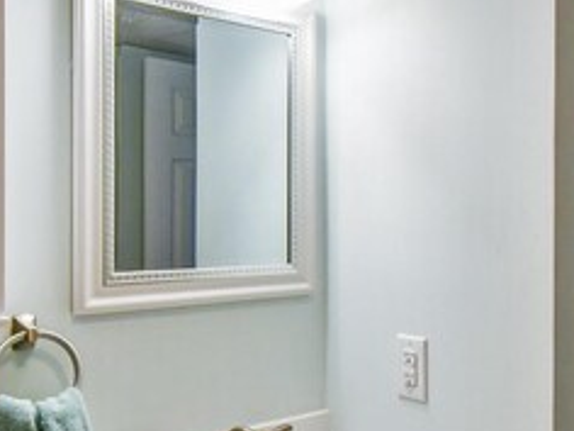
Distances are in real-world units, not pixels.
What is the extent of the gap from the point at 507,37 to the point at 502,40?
0.01 m

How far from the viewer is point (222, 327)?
164cm

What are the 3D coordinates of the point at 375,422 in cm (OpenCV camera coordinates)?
(19, 45, 164)

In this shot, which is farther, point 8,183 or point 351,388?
point 351,388

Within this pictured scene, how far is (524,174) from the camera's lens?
1.35m

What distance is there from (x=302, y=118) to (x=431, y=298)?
51cm

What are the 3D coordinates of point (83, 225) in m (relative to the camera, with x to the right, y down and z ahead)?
(-0.36, 0.02, 1.46)

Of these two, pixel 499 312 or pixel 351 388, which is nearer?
pixel 499 312

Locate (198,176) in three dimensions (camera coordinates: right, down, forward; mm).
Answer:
(-174, -73, 1616)

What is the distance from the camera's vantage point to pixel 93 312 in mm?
1461

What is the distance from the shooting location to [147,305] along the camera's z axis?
1.53 metres

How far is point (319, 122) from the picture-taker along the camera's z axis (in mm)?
1806

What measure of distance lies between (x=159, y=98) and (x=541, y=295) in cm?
81

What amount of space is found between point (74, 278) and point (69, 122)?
0.28m

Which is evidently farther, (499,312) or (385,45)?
(385,45)

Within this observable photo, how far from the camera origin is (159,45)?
5.17 feet

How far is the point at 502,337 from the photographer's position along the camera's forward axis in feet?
4.52

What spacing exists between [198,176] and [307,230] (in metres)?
0.29

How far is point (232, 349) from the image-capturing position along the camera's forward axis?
165 centimetres

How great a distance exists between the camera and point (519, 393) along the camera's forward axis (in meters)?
1.34

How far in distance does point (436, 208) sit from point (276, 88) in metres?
0.46
